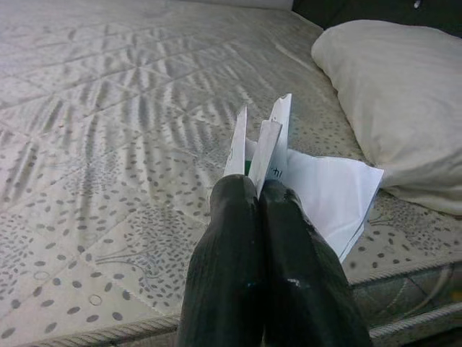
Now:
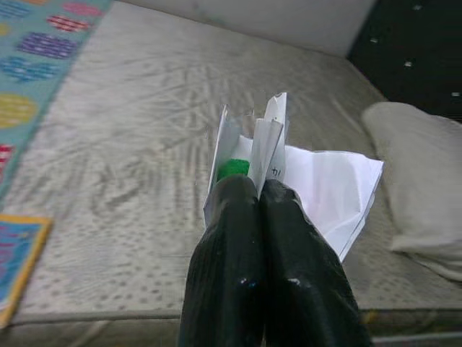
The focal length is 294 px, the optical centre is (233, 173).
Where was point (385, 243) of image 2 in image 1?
hidden
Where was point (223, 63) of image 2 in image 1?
[132, 22]
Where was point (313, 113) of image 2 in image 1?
[248, 56]
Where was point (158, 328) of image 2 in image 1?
out of view
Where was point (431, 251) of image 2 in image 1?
[419, 177]
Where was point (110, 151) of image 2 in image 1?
out of view
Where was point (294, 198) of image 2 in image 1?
on the gripper
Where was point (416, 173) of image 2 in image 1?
[380, 82]
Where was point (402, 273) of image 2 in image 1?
[383, 219]
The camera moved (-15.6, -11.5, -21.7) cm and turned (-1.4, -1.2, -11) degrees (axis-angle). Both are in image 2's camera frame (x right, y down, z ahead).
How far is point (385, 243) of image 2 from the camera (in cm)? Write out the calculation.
Match in image 1: hidden, so can't triangulate
Depth: about 63.8 cm
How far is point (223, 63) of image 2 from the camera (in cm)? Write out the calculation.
Match in image 1: (132, 22)
Lens distortion: small
With the camera's turn undone = (132, 22) rotated by (1.4, 1.2, 11) degrees = (169, -2)
Disparity in y = -2 - 63 = -65 px
Pixels from centre = -2 - 173 = -175 px
Depth = (focal length * move down - pixels from centre * move ahead) / disparity = (294 * (-11.5) - (-175) * (-21.7)) / (-65) = (-3381 - 3797.5) / (-65) = -7178.5 / (-65) = 110.4 cm
